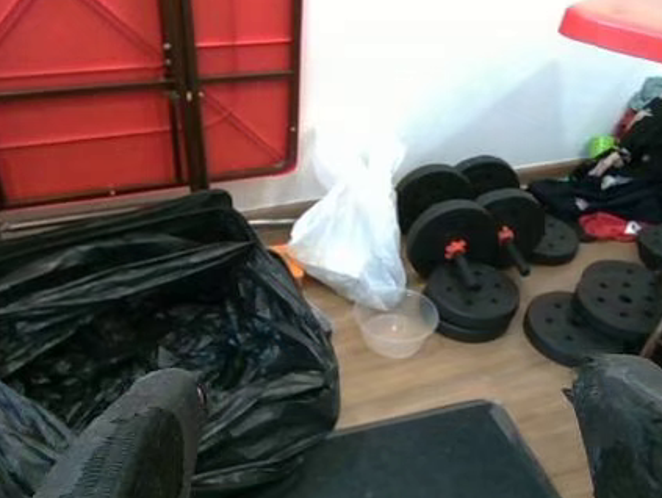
> What distance is the point at (650, 226) from the camera at?
Options: 663.6 centimeters | 77.2 centimeters | 323.9 centimeters | 158.1 centimeters
158.1 centimeters
> What distance is the point at (528, 339) from the camera at?
Options: 86.5 centimeters | 39.1 centimeters | 58.2 centimeters | 128.7 centimeters
128.7 centimeters
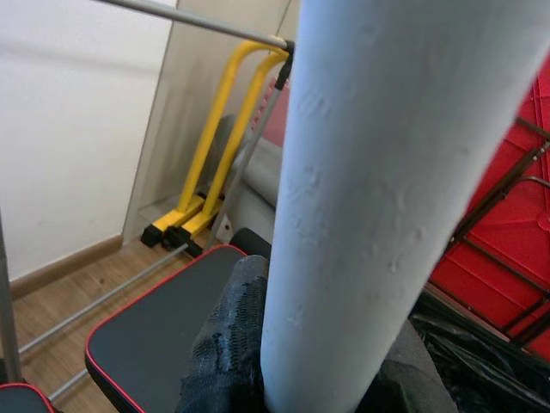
> What distance is the point at (25, 376) from the camera at?
Options: 77.5 centimeters | 139.6 centimeters
77.5 centimeters
> What distance is the point at (240, 324) from the camera at?
Options: 3.4 centimeters | 1.7 centimeters | 12.9 centimeters | 6.6 centimeters
6.6 centimeters
